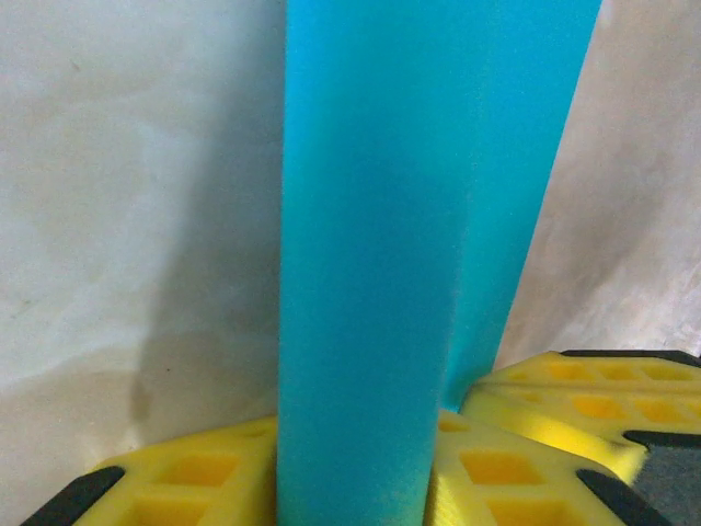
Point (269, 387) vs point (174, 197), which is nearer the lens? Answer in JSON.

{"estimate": "point (174, 197)"}

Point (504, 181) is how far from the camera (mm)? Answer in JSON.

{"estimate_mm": 93}

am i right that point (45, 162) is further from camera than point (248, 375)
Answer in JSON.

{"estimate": false}

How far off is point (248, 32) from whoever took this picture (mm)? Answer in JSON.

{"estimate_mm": 54}

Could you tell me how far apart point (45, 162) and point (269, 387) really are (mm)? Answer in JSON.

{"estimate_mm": 49}

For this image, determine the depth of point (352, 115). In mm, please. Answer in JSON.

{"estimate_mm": 41}

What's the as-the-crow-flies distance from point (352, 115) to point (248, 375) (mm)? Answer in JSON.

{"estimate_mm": 50}

